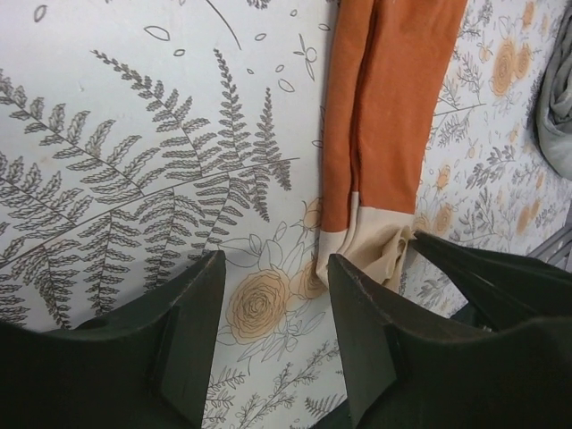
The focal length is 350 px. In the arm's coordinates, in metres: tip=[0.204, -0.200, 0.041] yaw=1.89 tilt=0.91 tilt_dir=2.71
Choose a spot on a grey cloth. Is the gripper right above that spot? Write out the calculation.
Grey cloth: at (555, 102)
Where the gripper would land: (244, 246)
Offset right in the picture: about 0.357 m
Offset up in the picture: about 0.080 m
Picture right, in the arm's axes = (cos(yaw), sin(yaw)) = (cos(1.89), sin(1.89)) = (-0.314, 0.949)
Picture up, in the arm's axes = (-sin(yaw), cos(yaw)) = (-0.949, -0.314)
Move = offset right * picture right + offset up * picture up = 0.357 * (-0.314, 0.949) + 0.080 * (-0.949, -0.314) = (-0.188, 0.314) m
Goal = tip + move = (0.204, -0.200) + (-0.188, 0.314) = (0.016, 0.114) m
Distance to move = sqrt((-0.188)^2 + 0.314^2) = 0.366 m
Lined up (within 0.02 m)? 0.366 >= 0.02, so no
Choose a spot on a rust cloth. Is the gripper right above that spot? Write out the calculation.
Rust cloth: at (394, 45)
Where the gripper would land: (244, 246)
Offset right in the picture: about 0.082 m
Offset up in the picture: about 0.096 m
Picture right, in the arm's axes = (cos(yaw), sin(yaw)) = (cos(1.89), sin(1.89)) = (-0.314, 0.949)
Picture up, in the arm's axes = (-sin(yaw), cos(yaw)) = (-0.949, -0.314)
Move = offset right * picture right + offset up * picture up = 0.082 * (-0.314, 0.949) + 0.096 * (-0.949, -0.314) = (-0.117, 0.048) m
Goal = tip + move = (0.204, -0.200) + (-0.117, 0.048) = (0.087, -0.152) m
Distance to move = sqrt((-0.117)^2 + 0.048^2) = 0.126 m
Lined up (within 0.02 m)? 0.126 >= 0.02, so no
